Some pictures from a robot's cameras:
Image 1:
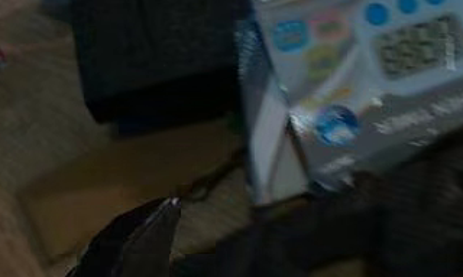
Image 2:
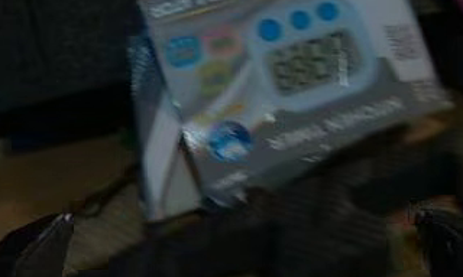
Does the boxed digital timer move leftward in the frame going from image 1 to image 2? yes
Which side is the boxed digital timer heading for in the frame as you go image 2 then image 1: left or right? right
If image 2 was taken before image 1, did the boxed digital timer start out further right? no
